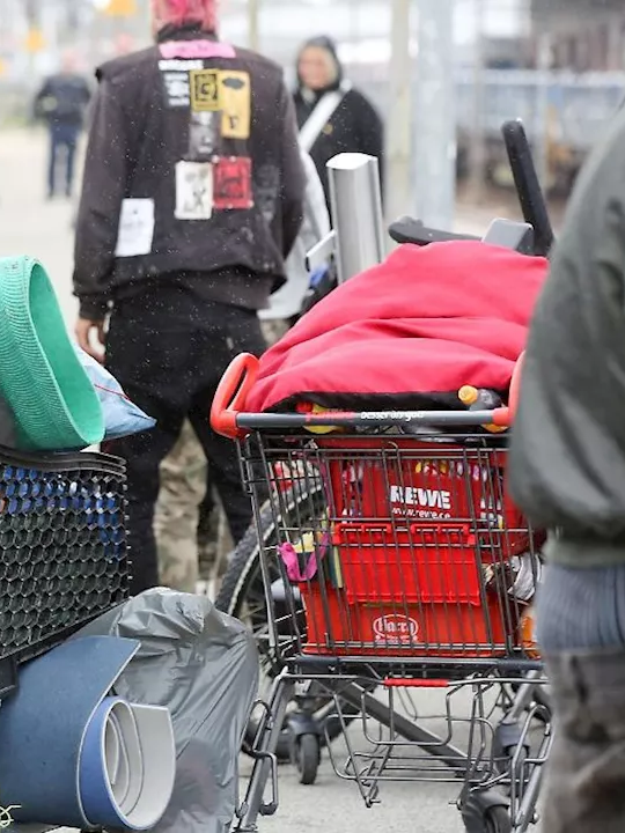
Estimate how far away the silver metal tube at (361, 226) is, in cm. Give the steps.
Edges: (352, 153), (362, 272)
Actual size ≈ 30.7 cm
Size in pixels = √((362 − 352)² + (272 − 153)²) = 119 px
Focal length ≈ 4740 px
Depth = focal length × actual size ÷ size in pixels = 4740 × 30.7 ÷ 119 = 1222.8 cm
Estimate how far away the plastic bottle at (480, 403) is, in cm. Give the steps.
Edges: (468, 385), (505, 431)
Actual size ≈ 10.6 cm
Size in pixels = √((505 − 468)² + (431 − 385)²) = 59 px
Depth = focal length × actual size ÷ size in pixels = 4740 × 10.6 ÷ 59 = 851.6 cm
